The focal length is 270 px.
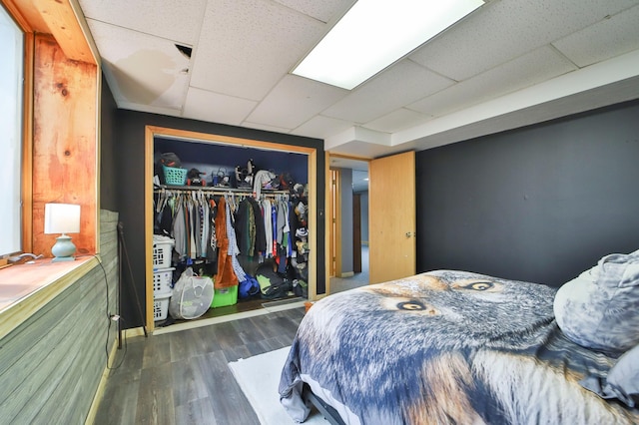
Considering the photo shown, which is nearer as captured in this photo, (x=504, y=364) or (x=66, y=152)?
(x=504, y=364)

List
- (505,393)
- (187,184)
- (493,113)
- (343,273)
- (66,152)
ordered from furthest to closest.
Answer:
(343,273) > (187,184) > (493,113) > (66,152) > (505,393)

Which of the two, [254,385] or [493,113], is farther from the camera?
[493,113]

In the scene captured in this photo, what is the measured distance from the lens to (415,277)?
82.9 inches

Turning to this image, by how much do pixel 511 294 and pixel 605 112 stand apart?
1877mm

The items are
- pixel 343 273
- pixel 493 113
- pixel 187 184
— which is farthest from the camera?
pixel 343 273

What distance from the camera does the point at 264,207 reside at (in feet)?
12.5

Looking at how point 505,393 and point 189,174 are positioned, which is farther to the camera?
point 189,174

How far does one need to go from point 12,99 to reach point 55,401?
153 centimetres

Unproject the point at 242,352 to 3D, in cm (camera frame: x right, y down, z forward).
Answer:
(-67, 122, 234)

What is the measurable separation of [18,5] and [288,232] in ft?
10.0

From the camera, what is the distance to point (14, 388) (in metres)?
0.77

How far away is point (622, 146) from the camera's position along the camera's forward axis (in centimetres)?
215

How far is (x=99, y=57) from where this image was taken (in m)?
1.76

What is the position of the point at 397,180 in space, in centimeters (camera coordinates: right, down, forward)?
(108, -45, 370)

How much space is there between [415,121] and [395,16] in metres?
1.74

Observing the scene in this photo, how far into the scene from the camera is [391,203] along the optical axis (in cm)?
379

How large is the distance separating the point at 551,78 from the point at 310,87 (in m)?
1.89

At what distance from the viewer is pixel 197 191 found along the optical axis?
3.47m

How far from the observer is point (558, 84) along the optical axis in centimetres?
207

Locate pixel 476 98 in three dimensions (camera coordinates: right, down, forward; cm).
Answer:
(143, -104, 244)

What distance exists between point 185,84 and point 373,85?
4.99 feet

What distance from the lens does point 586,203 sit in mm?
2328
